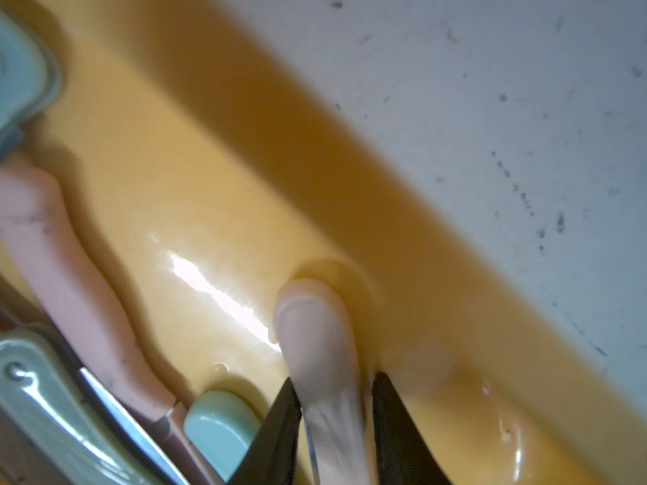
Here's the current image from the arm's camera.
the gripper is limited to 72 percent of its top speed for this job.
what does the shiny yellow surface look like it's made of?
glossy plastic, by the look of it
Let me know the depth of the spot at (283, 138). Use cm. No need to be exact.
8 centimeters
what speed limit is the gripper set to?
72 percent of top speed
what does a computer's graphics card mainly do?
it handles drawing images and video for the screen.
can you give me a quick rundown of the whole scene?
a close-up view shows a glossy yellow-orange surface with pastel pink and teal handled items on it, mostly toward the left. two dark gripper fingers are around a pale pinkish handle near the bottom. a speckled whitish-grey surface fills the upper right.
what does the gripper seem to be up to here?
gripping a pale-handled item
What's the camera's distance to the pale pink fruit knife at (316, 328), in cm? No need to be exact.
8 centimeters
